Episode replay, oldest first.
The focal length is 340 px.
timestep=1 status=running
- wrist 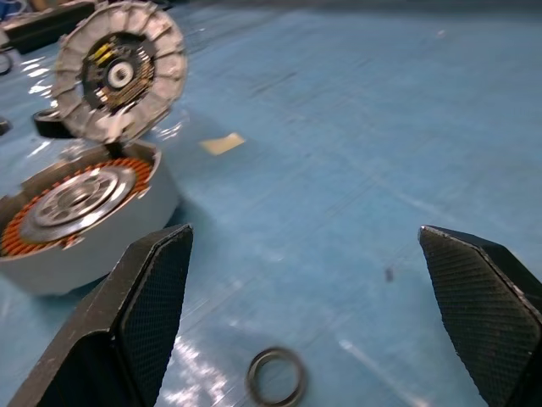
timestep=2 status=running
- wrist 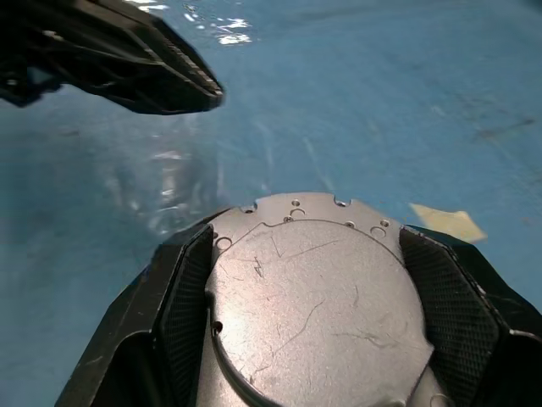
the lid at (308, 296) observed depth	8.1 centimeters.
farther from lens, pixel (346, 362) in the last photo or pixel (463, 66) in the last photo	Pixel (463, 66) in the last photo.
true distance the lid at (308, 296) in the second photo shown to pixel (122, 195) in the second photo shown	13.9 centimeters.
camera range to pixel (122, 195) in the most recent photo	18.2 centimeters.
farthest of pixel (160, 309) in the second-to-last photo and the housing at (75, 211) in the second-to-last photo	The housing at (75, 211) in the second-to-last photo.
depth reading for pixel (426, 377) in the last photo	7.1 centimeters.
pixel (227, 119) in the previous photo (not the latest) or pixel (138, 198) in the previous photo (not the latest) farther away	Pixel (227, 119) in the previous photo (not the latest).
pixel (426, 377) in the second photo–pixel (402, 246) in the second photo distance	3.6 centimeters.
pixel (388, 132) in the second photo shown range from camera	21.8 centimeters.
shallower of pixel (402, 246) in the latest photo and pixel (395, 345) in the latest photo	Pixel (395, 345) in the latest photo.
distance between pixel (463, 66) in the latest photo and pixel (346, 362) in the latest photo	29.6 centimeters.
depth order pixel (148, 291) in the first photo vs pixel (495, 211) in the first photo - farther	Pixel (495, 211) in the first photo.
